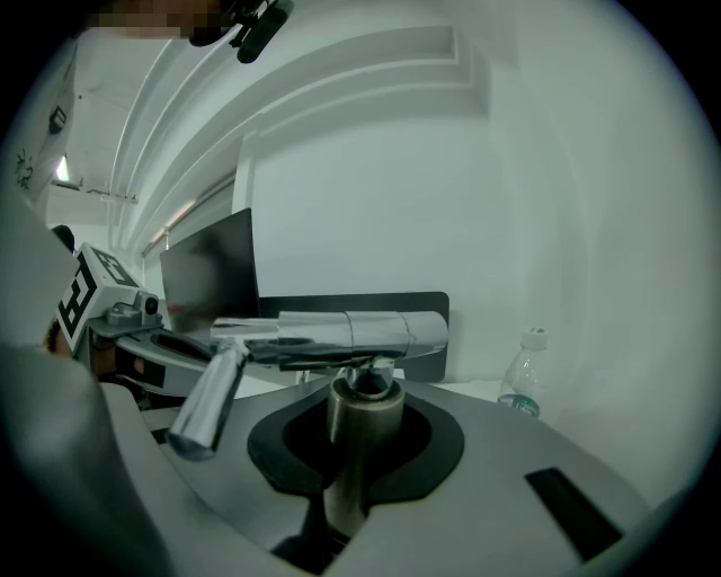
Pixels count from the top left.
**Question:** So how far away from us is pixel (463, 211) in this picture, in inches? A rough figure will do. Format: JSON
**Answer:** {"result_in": 15}

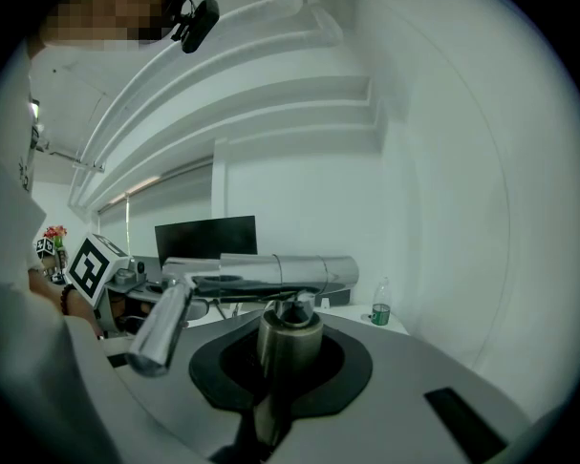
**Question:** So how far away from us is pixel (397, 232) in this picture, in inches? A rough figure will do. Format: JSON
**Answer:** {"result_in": 23}

